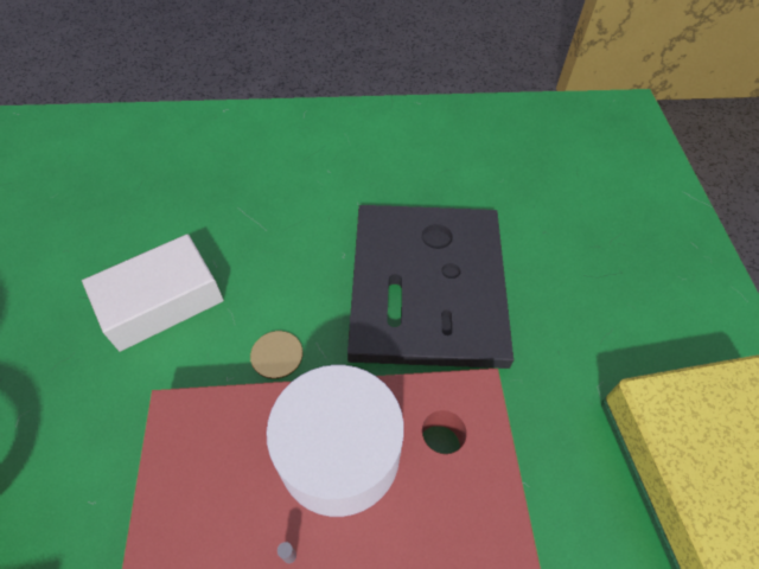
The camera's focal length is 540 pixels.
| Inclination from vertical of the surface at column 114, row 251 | 90 degrees |
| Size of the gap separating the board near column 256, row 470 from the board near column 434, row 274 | 0.9 cm |
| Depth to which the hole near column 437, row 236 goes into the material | 0.6 cm |
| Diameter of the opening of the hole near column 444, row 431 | 1.9 cm |
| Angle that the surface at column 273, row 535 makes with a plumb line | 90 degrees |
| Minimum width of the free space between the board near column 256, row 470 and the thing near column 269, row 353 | 1.0 cm |
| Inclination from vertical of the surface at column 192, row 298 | 1 degree |
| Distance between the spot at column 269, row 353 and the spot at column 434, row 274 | 9.3 cm |
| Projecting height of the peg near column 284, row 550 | 1.4 cm |
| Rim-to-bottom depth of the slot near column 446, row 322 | 0.6 cm |
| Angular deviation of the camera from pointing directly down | 34 degrees |
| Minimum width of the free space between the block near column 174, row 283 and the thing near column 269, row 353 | 3.1 cm |
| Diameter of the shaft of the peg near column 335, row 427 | 4.9 cm |
